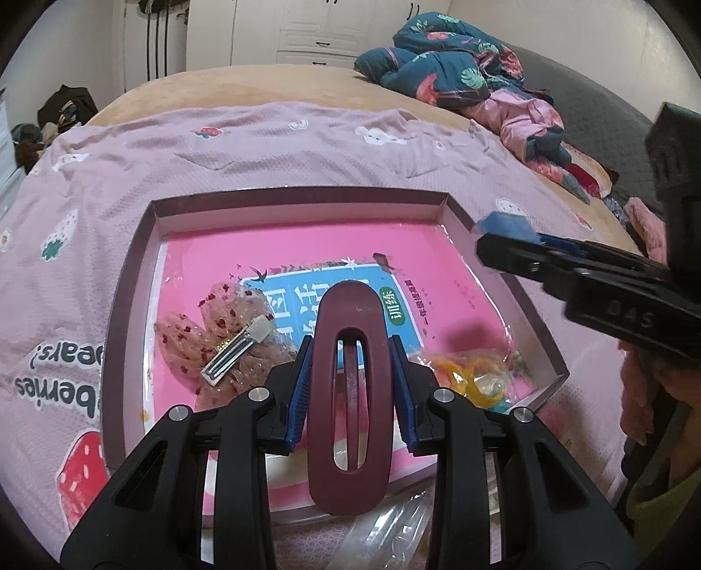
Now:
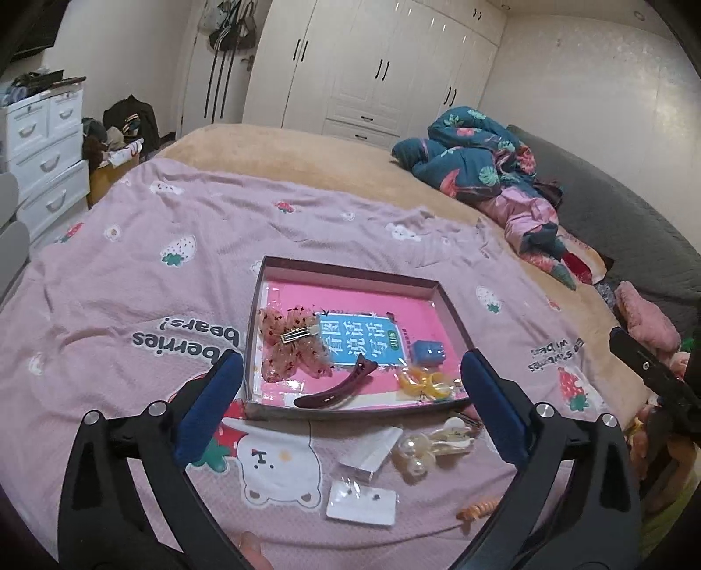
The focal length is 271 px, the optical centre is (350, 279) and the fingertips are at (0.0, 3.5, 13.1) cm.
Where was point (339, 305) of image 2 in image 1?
[285, 257]
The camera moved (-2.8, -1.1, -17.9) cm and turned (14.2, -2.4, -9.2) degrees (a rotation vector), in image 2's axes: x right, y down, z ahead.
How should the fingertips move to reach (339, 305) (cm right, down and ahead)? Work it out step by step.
Match in image 1: (285, 257)
Lens distortion: small
Without the rotation = (285, 257) rotated by (-14.2, 2.4, 9.2) degrees = (295, 315)
Shift in x = 295 - 339 = -44 px
Pixels from centre = 295 - 350 = -55 px
Depth = (focal length · move right - pixels from centre · move ahead) / shift = (271 · (-2.8) - (-55) · (-17.9)) / (-44) = (-758.8 - 984.5) / (-44) = -1743.3 / (-44) = 39.6 cm
Right of the camera = (x - centre x) · depth / focal length = (339 - 350) · 39.6 / 271 = -1.6 cm
Down from the camera = (y - centre y) · depth / focal length = (305 - 279) · 39.6 / 271 = 3.8 cm
From the fingertips = (right, down, depth) - fingertips = (-1.6, 3.8, 39.6) - (0.0, 3.5, 13.1) = (-1.6, 0.3, 26.5) cm
Between the fingers? no
